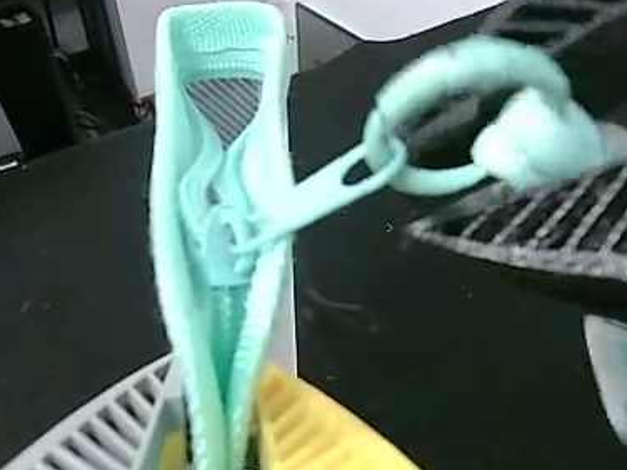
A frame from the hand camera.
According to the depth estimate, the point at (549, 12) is 12 cm from the camera.
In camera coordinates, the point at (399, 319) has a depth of 38 cm.
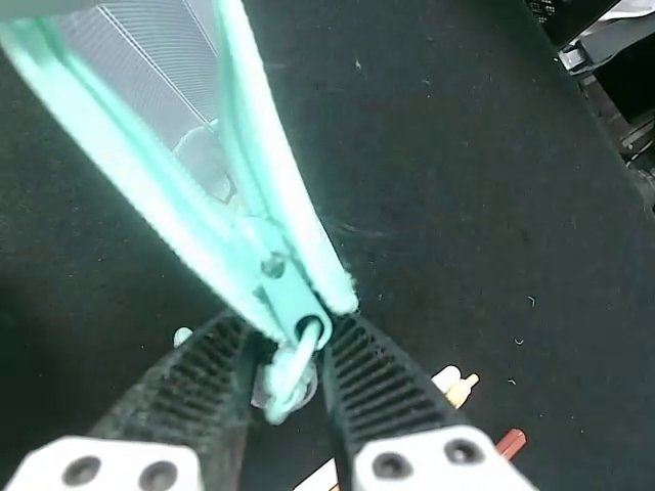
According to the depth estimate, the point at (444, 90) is 38 cm from the camera.
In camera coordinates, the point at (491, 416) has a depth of 32 cm.
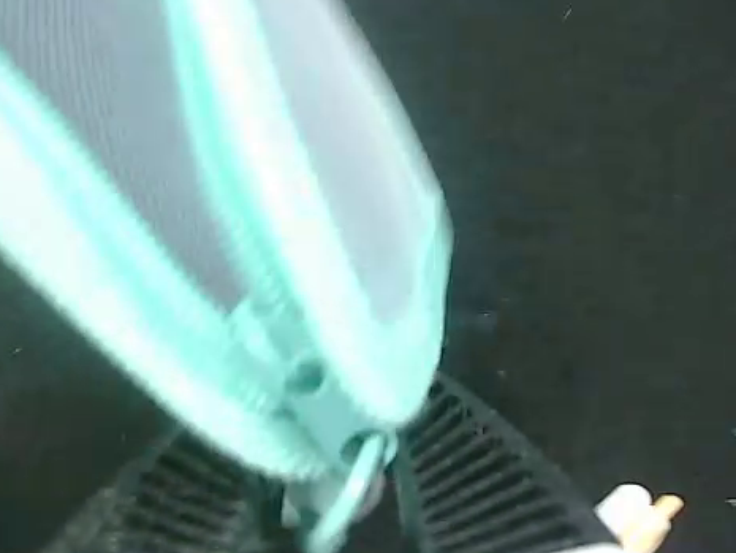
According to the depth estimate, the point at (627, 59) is 34 cm from the camera.
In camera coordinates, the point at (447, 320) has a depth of 28 cm.
